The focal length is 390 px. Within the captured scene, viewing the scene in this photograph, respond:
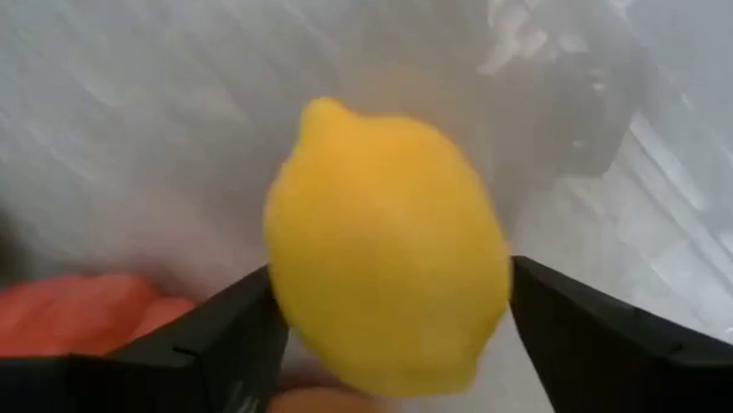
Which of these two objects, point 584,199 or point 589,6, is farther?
point 584,199

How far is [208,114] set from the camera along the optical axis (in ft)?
0.36

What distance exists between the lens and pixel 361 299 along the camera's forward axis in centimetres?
9.0

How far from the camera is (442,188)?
0.298 ft

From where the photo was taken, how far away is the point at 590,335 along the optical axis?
0.238 ft

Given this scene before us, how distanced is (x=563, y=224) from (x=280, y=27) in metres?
0.10

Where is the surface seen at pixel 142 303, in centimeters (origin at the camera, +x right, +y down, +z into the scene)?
(-6.6, 2.9, 11.4)

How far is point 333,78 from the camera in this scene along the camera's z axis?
10.2cm

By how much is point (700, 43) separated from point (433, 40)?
0.06 m

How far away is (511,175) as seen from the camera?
11.2 cm

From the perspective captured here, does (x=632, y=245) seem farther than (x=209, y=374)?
Yes

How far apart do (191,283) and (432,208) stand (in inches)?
3.86

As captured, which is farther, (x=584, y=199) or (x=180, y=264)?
(x=180, y=264)

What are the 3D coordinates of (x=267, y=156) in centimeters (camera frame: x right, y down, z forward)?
(-2.9, -1.5, 11.4)

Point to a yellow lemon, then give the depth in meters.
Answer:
[388,250], 0.087 meters

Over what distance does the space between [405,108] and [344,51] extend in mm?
22

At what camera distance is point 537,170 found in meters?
0.11

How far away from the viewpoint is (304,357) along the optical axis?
0.15 meters
